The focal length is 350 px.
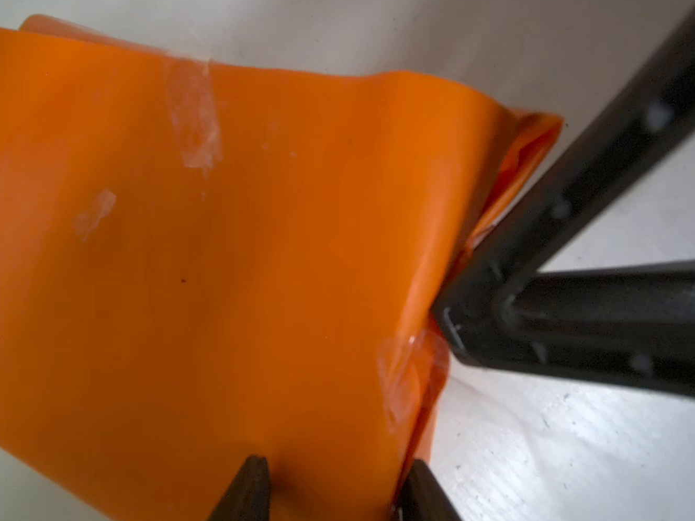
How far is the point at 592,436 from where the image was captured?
142 millimetres

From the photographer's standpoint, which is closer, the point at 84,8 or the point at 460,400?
the point at 460,400

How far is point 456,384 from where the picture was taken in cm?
15.4

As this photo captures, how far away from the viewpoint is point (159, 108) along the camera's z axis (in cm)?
13.9

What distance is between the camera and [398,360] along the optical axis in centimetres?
9.2

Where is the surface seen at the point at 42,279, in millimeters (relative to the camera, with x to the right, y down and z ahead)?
(-132, 8, 147)

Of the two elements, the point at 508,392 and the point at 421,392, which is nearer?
the point at 421,392

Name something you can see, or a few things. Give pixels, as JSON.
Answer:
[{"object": "paper", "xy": [163, 271]}]

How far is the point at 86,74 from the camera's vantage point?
0.518 feet

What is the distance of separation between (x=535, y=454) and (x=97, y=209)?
20.6 cm

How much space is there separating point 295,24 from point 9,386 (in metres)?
0.207

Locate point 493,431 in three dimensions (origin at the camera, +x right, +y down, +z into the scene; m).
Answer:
(0.063, 0.069, 0.149)

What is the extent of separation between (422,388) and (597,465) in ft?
0.349

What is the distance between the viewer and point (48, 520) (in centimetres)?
19.7

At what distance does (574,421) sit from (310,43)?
202 millimetres

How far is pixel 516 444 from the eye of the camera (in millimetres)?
147

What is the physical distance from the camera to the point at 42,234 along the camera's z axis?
0.150 m
